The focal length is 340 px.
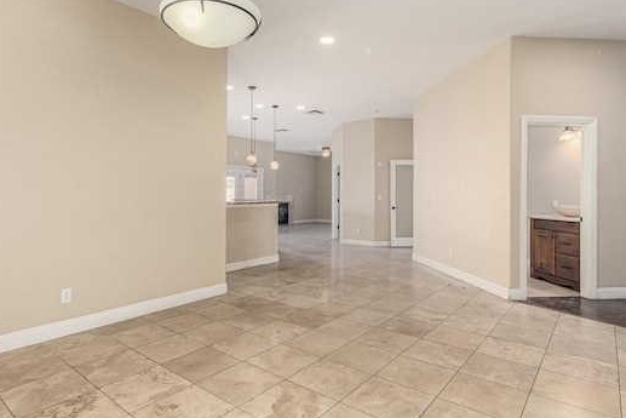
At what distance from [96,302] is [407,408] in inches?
112

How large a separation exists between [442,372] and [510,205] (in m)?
2.57

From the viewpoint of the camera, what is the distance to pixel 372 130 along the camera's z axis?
8.63 metres

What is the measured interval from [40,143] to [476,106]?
511 centimetres

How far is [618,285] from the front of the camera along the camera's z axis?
14.7 feet

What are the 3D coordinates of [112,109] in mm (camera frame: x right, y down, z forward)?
(-1971, -973, 3205)

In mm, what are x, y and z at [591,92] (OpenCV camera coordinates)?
(3371, -1424, 4342)

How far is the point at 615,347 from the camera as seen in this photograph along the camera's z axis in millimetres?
3075

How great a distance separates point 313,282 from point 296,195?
9.47 metres

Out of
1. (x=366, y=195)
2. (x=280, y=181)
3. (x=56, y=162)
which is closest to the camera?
(x=56, y=162)

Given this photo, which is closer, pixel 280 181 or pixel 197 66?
pixel 197 66

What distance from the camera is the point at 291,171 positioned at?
1422 centimetres

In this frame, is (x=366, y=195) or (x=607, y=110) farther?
(x=366, y=195)

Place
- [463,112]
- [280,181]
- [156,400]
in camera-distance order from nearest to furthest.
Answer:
[156,400]
[463,112]
[280,181]

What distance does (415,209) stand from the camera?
22.4 feet

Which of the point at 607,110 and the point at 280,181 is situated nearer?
the point at 607,110

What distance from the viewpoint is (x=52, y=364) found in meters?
2.48

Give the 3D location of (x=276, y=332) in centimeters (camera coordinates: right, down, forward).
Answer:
(-35, 113, 319)

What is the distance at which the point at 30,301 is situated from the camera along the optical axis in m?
2.78

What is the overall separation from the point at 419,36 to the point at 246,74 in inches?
105

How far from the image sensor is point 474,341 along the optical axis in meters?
3.13

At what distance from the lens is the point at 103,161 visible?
317 centimetres

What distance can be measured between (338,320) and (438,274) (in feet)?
9.09
